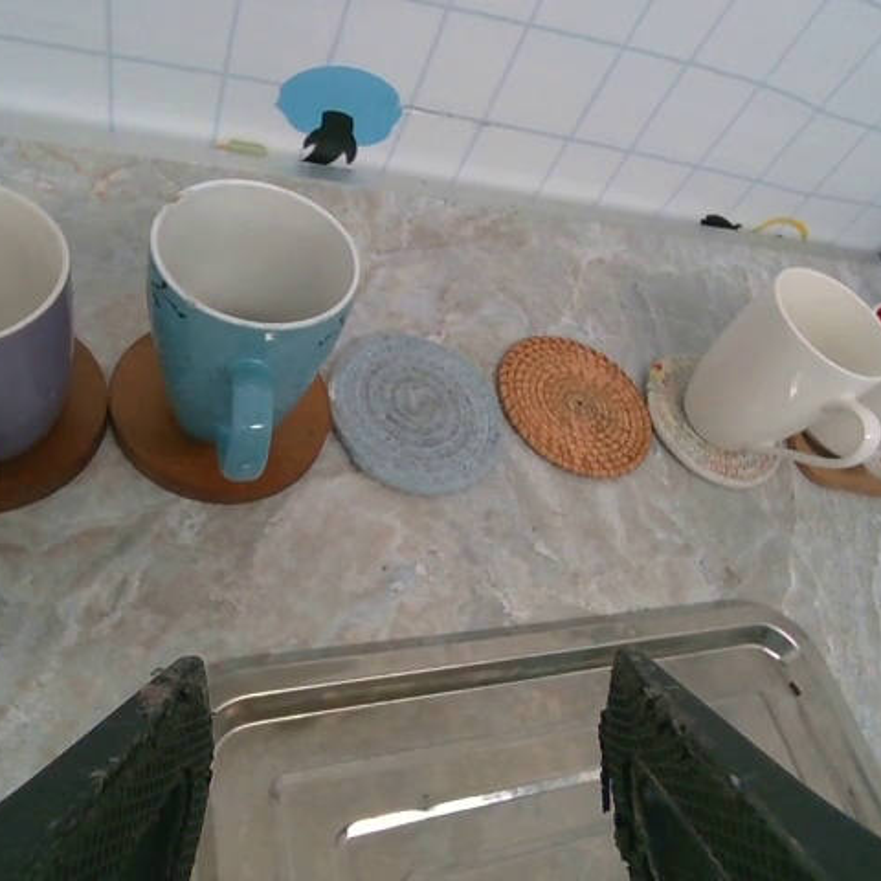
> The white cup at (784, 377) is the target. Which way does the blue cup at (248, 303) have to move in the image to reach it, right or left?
Right
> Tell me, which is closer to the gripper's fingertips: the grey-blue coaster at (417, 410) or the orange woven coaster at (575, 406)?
The grey-blue coaster
